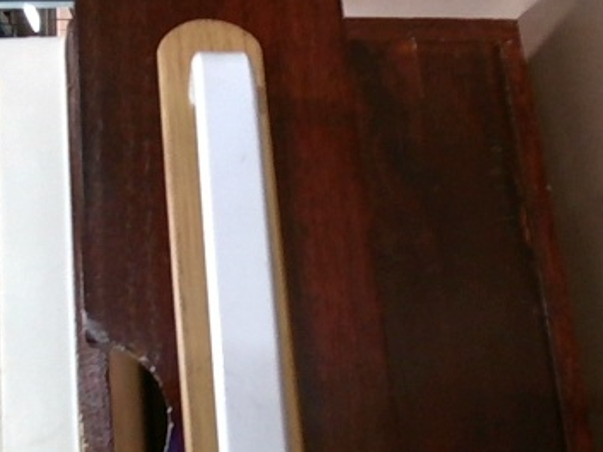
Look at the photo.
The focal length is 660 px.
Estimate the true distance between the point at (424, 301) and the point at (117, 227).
14.5 centimetres.

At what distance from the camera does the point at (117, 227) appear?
17.4 centimetres.

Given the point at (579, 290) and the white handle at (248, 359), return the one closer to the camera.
The white handle at (248, 359).

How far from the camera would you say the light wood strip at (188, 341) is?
16.0 centimetres.

